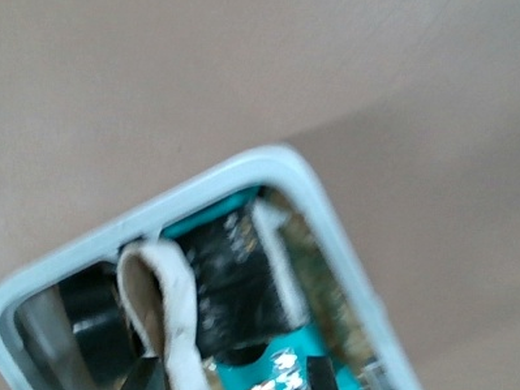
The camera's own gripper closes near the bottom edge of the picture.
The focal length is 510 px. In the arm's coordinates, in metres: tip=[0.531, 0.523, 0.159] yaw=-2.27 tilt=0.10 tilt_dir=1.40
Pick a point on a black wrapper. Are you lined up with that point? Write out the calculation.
Black wrapper: pixel (236, 274)
Going straight down, the gripper lands at: (244, 339)
Offset right in the image ≈ -0.003 m
Offset up in the image ≈ 0.025 m
Image right, in the arm's axes = (cos(yaw), sin(yaw)) = (cos(-2.27), sin(-2.27)) = (-0.644, -0.765)
Image up, in the arm's axes = (-sin(yaw), cos(yaw)) = (0.765, -0.644)
Move = offset right · image right + offset up · image up = -0.003 · (-0.644, -0.765) + 0.025 · (0.765, -0.644) = (0.021, -0.014) m
Goal = tip + move = (0.531, 0.523) + (0.021, -0.014) = (0.552, 0.509) m
Distance to move = √(0.021² + (-0.014)²) = 0.025 m
Lined up (within 0.02 m)? 0.025 ≥ 0.02, so no
